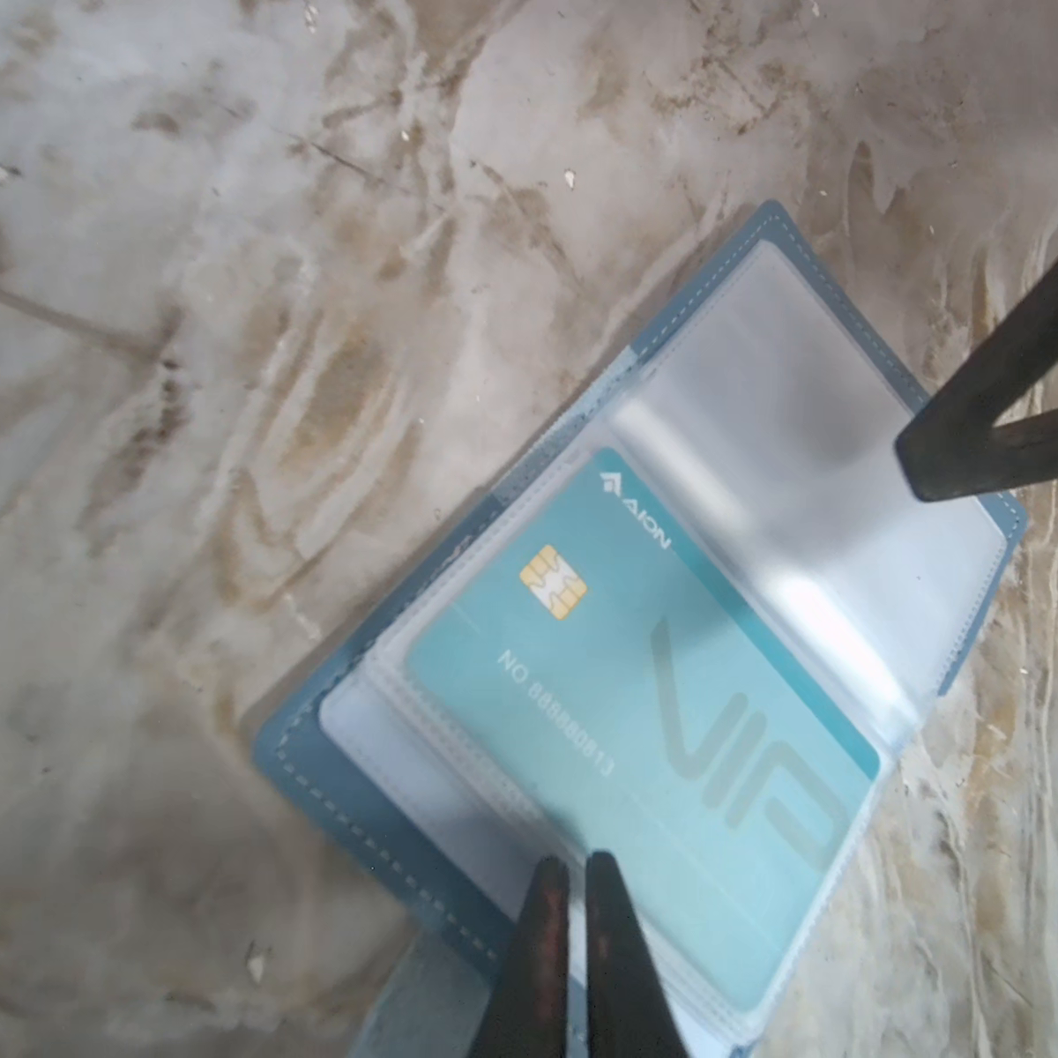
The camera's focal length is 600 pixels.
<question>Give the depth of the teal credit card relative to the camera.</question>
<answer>approximately 4.3 inches</answer>
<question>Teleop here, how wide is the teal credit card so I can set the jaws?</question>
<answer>approximately 2.2 inches</answer>
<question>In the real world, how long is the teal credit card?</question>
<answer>approximately 3.4 inches</answer>
